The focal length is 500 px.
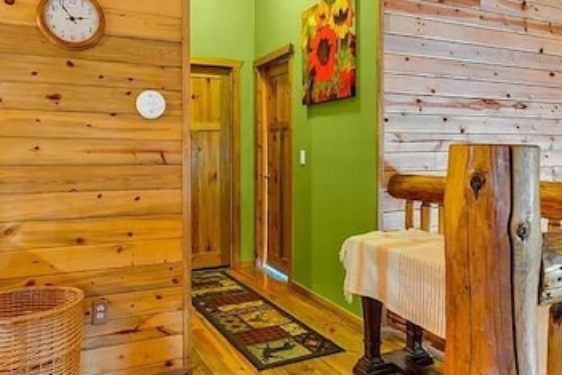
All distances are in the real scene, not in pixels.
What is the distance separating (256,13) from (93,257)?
318 cm

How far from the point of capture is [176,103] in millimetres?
2552

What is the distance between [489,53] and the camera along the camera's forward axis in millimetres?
3344

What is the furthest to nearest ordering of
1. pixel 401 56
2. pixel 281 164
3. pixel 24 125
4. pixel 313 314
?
pixel 281 164 → pixel 313 314 → pixel 401 56 → pixel 24 125

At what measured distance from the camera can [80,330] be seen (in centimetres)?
223

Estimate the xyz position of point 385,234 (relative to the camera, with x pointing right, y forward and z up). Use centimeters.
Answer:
(56, 269, -25)

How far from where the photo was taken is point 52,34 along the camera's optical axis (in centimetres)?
228

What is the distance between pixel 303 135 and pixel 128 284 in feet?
6.44

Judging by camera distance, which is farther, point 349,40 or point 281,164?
point 281,164

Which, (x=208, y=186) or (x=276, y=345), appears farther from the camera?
(x=208, y=186)

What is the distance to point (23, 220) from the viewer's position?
236 centimetres

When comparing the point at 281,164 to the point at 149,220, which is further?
the point at 281,164

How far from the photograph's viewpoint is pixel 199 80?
4.83m

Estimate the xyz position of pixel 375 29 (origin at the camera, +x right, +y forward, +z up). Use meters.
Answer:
(0.60, 3.05, 0.99)

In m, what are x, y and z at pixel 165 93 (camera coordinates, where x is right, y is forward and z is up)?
(-0.57, 2.53, 0.47)

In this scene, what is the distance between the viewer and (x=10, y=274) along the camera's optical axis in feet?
7.74

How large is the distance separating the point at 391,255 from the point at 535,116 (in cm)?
199

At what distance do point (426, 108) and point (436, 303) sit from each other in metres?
1.48

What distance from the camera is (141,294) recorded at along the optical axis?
2.58 meters

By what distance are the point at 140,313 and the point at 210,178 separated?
2434mm

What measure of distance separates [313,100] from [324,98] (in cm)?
18

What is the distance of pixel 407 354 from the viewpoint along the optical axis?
9.11 feet

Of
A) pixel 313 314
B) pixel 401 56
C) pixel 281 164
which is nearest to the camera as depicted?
pixel 401 56
